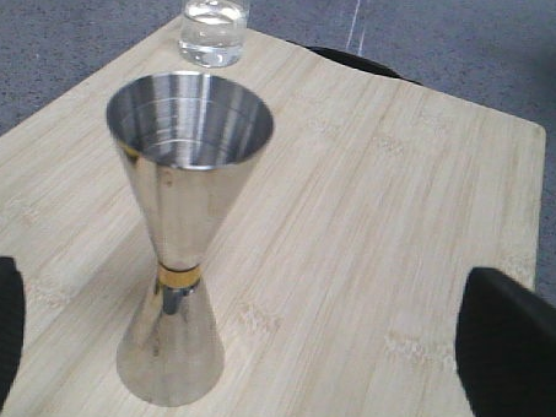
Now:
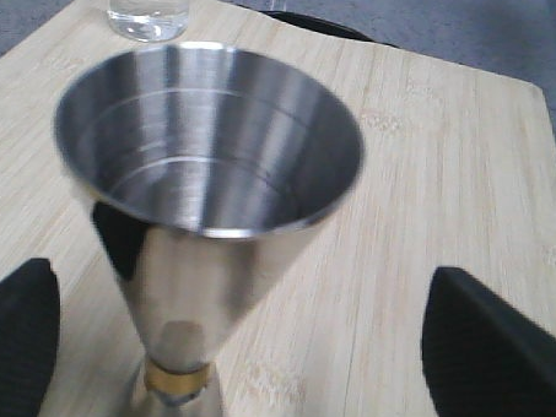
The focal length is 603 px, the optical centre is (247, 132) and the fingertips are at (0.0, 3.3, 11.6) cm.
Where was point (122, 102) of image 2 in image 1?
[147, 103]
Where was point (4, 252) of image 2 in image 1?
[83, 208]
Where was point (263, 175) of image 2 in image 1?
[224, 148]
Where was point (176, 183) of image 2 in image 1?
[175, 155]
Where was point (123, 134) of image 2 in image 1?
[147, 122]
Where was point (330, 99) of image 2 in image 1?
[264, 106]
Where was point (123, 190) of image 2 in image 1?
[145, 154]
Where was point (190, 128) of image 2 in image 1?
[184, 121]
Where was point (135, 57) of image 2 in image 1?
[153, 78]
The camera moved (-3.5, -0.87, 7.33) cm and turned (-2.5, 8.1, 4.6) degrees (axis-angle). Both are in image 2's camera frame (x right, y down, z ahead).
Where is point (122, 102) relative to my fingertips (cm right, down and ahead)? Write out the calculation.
In image 1: (147, 103)
Lens distortion: small
With the camera's turn undone = (147, 103) rotated by (2.5, -8.1, -4.6) degrees = (53, 87)
Parallax in x = 53 - 122 = -69 px
Pixels from centre = 53 - 247 = -194 px
Depth = (focal length · move right - pixels from centre · move ahead) / parallax = (603 · (-3.5) - (-194) · 7.33) / (-69) = (-2110.5 - (-1422.02)) / (-69) = -688.48 / (-69) = 10.0 cm
Right of the camera = (x - centre x) · depth / focal length = (122 - 247) · 10.0 / 603 = -2.1 cm
Down from the camera = (y - centre y) · depth / focal length = (102 - 132) · 10.0 / 603 = -0.5 cm
Offset = (right, down, depth) - fingertips = (-2.1, -0.5, 10.0) - (0.0, 3.3, 11.6) = (-2.1, -3.8, -1.6) cm
Between the fingers? no
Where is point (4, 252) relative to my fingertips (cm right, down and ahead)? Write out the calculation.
In image 1: (83, 208)
Lens distortion: small
With the camera's turn undone = (83, 208) rotated by (2.5, -8.1, -4.6) degrees = (-6, 201)
Parallax in y = 201 - 252 = -51 px
Pixels from centre = 201 - 132 = 69 px
Depth = (focal length · move down - pixels from centre · move ahead) / parallax = (603 · (-0.87) - 69 · 7.33) / (-51) = (-524.61 - 505.77) / (-51) = -1030.38 / (-51) = 20.2 cm
Right of the camera = (x - centre x) · depth / focal length = (4 - 247) · 20.2 / 603 = -8.1 cm
Down from the camera = (y - centre y) · depth / focal length = (252 - 132) · 20.2 / 603 = 4.0 cm
Offset = (right, down, depth) - fingertips = (-8.1, 4.0, 20.2) - (0.0, 3.3, 11.6) = (-8.1, 0.7, 8.6) cm
Between the fingers? no
